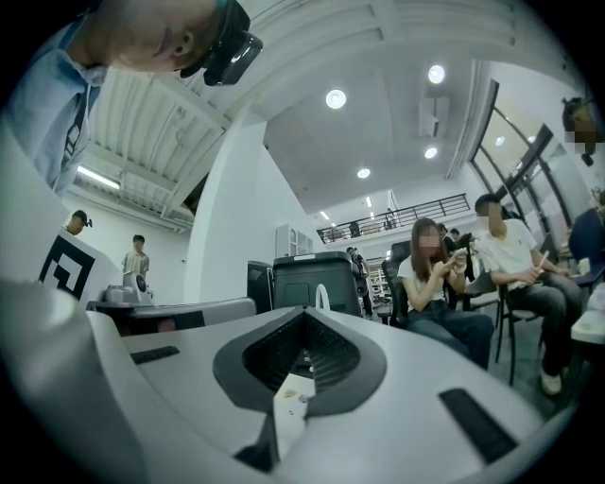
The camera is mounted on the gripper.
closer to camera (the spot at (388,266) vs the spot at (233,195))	spot at (233,195)
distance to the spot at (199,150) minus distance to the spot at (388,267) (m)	0.393
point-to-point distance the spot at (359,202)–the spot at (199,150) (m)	5.093
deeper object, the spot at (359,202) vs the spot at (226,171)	spot at (359,202)
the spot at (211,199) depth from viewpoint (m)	0.605
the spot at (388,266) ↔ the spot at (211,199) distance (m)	1.301
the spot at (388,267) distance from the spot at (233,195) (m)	1.221
